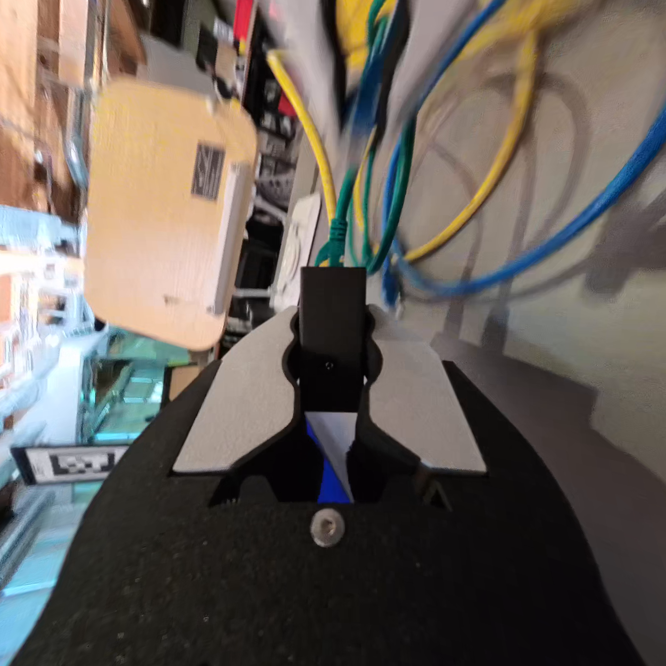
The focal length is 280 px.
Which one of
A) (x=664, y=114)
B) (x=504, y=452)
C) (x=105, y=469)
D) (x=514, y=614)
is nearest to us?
(x=514, y=614)

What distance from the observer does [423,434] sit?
0.07m

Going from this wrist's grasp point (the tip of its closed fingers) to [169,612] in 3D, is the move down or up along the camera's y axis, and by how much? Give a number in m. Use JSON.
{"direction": "down", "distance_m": 0.050}

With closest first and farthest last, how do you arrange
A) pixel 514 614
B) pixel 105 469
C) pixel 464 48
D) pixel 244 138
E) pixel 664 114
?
pixel 514 614 → pixel 664 114 → pixel 464 48 → pixel 244 138 → pixel 105 469

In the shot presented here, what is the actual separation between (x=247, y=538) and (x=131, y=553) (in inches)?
0.82

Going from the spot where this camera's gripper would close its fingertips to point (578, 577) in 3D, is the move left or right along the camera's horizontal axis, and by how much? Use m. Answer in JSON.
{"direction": "right", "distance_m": 0.042}

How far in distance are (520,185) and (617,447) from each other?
0.13m

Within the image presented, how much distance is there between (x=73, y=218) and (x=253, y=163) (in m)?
6.43

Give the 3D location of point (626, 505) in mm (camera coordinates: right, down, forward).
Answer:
(104, 61, 99)

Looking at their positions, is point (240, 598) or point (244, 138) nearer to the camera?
point (240, 598)

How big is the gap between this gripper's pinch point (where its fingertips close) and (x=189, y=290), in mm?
348

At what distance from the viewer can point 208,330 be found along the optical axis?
0.42 m

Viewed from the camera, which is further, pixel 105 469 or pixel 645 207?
pixel 105 469

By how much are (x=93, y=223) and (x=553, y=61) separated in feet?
1.77

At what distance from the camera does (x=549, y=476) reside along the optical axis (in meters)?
0.06

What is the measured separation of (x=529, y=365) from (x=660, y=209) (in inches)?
2.89

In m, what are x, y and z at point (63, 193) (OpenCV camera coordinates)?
(-4.423, -2.284, 4.583)

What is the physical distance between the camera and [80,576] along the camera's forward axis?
4.7 cm

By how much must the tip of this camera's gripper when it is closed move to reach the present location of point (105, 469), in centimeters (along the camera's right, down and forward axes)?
(-69.5, 43.0, 71.5)

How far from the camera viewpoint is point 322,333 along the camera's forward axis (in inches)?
4.00

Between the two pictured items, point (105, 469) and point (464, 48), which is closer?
point (464, 48)

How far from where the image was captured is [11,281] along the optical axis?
3748mm

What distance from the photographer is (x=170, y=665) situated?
0.04 meters

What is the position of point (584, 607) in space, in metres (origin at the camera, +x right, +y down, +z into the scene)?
(0.039, 0.043, 0.043)

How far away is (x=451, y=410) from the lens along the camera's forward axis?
2.98 inches

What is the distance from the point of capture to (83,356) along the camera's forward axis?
4.54 metres
